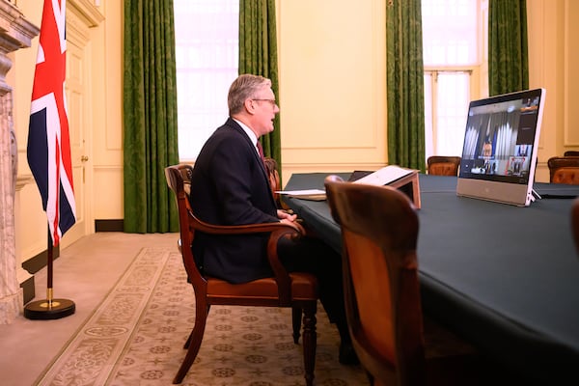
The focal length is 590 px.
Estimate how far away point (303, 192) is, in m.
2.98
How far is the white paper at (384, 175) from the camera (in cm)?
240.3
